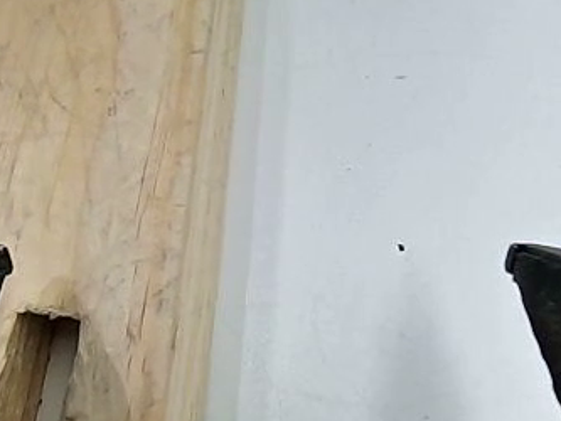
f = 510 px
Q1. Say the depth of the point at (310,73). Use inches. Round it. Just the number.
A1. 6

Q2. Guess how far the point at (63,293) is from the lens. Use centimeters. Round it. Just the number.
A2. 11

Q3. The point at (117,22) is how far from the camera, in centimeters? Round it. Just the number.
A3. 13

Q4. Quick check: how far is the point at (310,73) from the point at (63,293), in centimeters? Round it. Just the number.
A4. 9

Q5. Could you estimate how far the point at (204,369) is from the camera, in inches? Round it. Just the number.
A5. 5

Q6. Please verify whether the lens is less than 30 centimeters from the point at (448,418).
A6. Yes.

